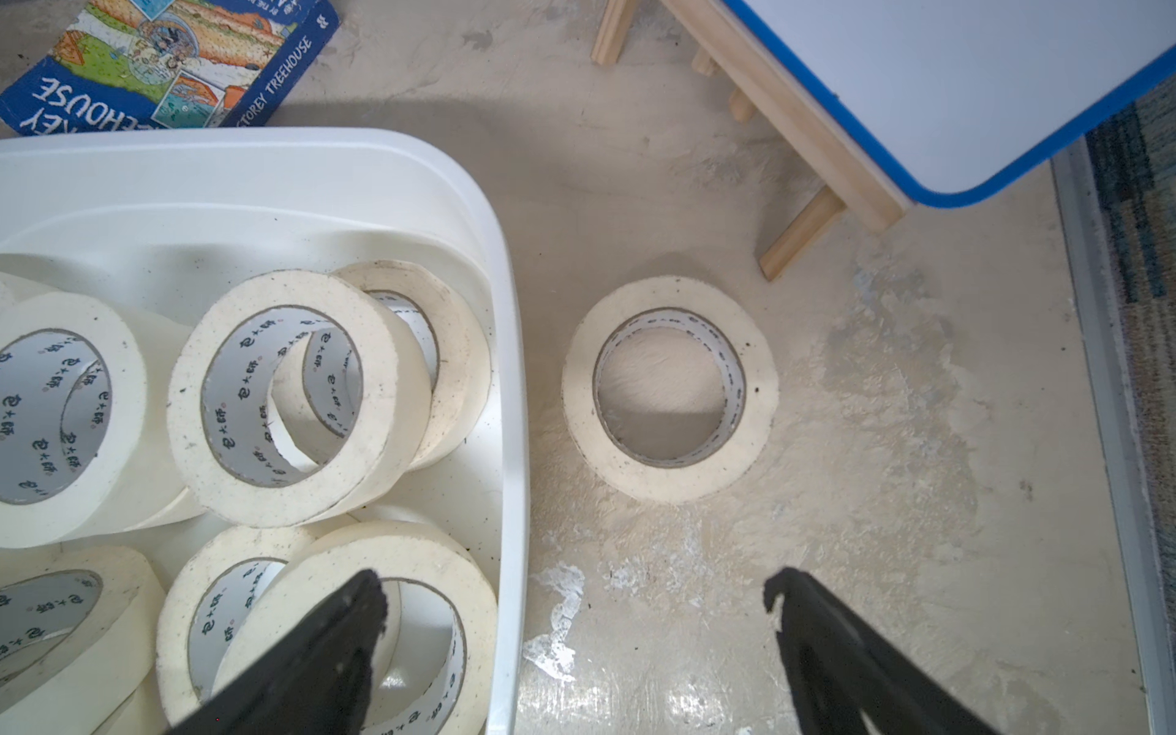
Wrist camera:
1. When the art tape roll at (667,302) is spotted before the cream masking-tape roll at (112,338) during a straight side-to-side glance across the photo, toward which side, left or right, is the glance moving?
left
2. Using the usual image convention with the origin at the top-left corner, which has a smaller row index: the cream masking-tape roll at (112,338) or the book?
the book
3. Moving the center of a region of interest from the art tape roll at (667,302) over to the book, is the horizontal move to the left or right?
left
